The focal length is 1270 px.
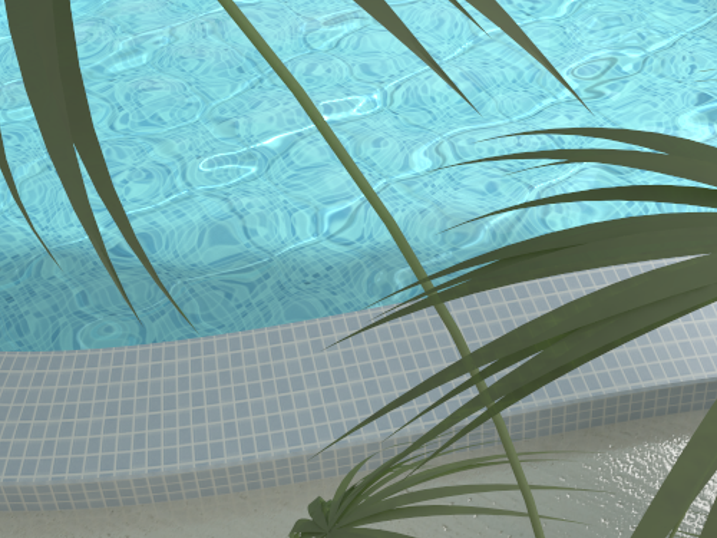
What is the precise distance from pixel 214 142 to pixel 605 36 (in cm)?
125

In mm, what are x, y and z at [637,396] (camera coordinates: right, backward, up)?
(510, -2388, -235)

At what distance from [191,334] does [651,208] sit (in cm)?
122

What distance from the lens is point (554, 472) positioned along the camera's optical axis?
2.34m

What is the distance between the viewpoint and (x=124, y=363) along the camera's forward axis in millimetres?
2514

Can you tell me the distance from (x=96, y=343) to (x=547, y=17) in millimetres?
1864

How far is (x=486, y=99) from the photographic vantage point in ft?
12.3

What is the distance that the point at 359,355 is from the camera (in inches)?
98.1

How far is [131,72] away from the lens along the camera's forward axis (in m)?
4.01

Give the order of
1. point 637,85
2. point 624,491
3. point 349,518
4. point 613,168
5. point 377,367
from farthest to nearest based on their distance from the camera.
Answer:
1. point 637,85
2. point 613,168
3. point 377,367
4. point 624,491
5. point 349,518

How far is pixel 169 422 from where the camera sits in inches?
93.9

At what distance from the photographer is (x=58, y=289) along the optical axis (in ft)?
10.6

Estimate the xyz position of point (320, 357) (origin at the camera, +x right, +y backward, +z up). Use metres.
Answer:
(-0.08, -2.49, -0.17)

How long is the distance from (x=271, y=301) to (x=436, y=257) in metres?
0.43

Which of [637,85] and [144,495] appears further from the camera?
[637,85]

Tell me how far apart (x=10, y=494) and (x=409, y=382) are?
78 cm

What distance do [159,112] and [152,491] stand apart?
176cm

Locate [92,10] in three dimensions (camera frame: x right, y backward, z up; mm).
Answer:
(-918, -4338, 892)

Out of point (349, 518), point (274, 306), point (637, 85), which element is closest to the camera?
point (349, 518)

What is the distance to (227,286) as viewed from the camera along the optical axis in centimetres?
319

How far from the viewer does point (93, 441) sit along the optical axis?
2.36 m

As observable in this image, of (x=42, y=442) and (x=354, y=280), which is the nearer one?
(x=42, y=442)

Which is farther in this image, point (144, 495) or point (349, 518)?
point (144, 495)
